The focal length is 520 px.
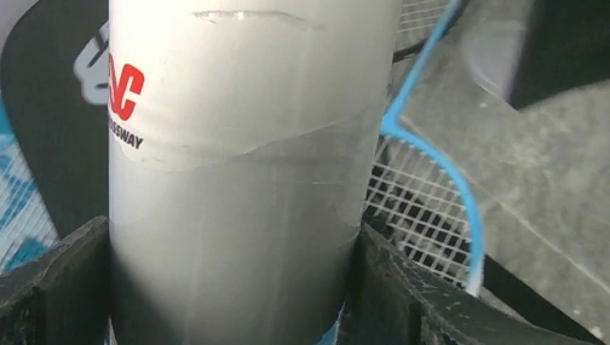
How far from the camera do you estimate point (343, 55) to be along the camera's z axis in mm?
95

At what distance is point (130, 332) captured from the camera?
0.387 feet

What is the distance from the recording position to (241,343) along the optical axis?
11.1cm

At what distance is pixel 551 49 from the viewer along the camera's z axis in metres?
0.245

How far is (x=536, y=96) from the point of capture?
27.4 centimetres

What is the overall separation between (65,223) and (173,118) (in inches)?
14.03

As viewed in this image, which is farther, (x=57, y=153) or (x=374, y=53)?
(x=57, y=153)

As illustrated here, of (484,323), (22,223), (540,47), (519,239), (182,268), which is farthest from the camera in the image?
(22,223)

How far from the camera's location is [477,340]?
2.79 inches

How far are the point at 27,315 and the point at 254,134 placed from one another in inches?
1.91

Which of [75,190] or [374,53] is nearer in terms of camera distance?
[374,53]

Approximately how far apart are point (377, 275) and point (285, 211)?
1.00 inches

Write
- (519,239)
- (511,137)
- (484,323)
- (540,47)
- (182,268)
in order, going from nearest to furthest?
(484,323)
(182,268)
(540,47)
(519,239)
(511,137)

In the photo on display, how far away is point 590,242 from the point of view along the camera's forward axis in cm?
35.0

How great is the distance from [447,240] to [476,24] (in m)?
0.188

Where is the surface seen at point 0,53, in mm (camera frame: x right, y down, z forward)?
(-321, -125, 520)

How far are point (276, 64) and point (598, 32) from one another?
7.64 inches

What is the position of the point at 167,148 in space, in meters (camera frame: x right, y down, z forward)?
(-0.026, -0.005, 0.097)

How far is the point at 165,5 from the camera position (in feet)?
0.290

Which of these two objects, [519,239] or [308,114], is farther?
[519,239]

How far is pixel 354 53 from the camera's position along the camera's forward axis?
0.096 meters

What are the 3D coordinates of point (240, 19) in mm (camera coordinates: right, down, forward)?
(-11, -26, 87)

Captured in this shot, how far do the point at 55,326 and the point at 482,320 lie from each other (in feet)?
0.240
